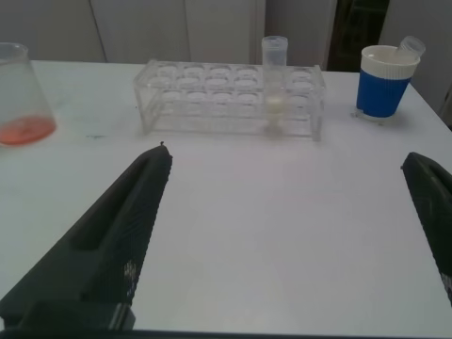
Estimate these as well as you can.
How broad is the blue-sleeved cup, in centimeters? Answer: I'd estimate 6.3 centimeters.
real length of the blue-sleeved cup, in centimeters? Answer: Approximately 10.4 centimeters.
